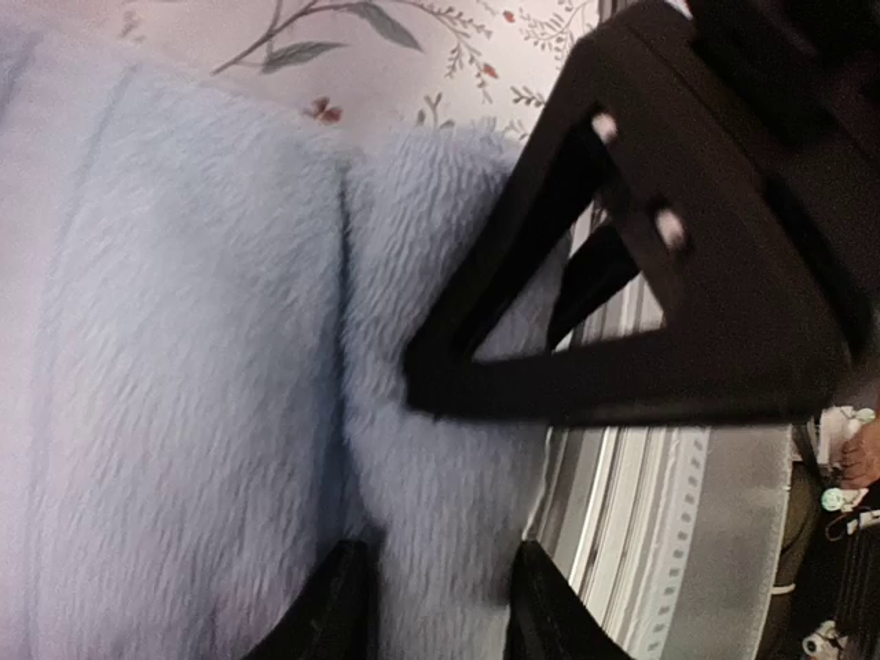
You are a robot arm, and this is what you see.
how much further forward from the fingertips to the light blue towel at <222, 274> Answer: 0.020 meters
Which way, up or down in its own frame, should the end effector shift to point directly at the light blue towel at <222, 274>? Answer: up
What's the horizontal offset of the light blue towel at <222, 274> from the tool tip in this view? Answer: 0.043 meters left
